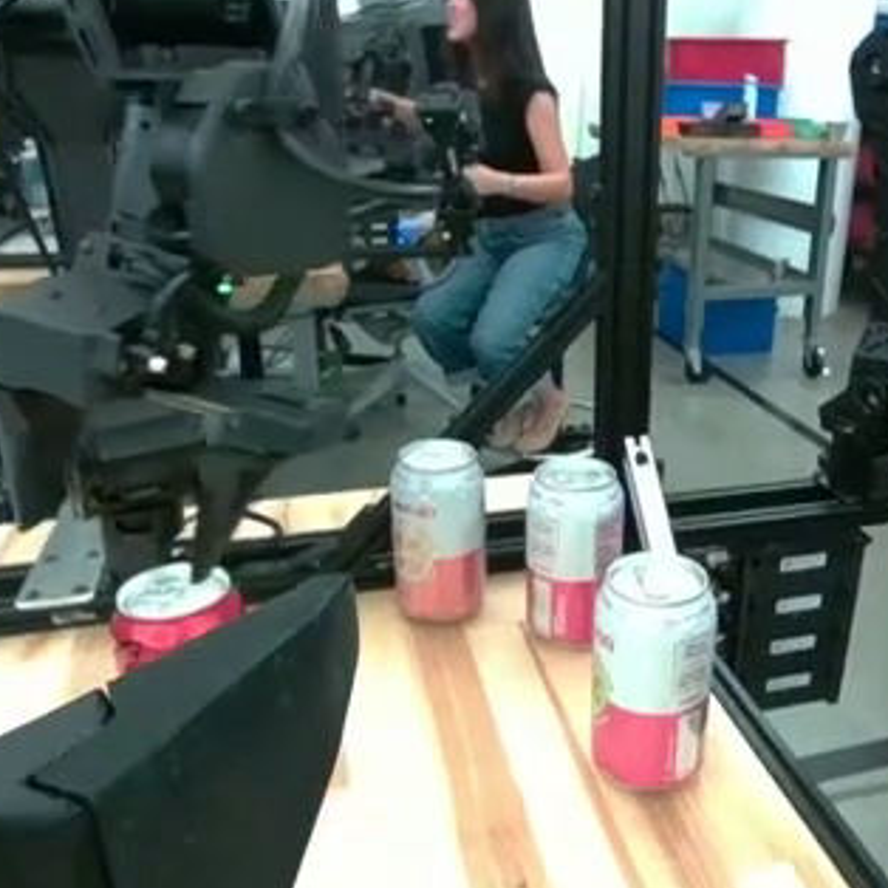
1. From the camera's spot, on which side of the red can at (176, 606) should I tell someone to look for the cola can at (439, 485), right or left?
right
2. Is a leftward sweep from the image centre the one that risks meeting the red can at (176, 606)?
yes
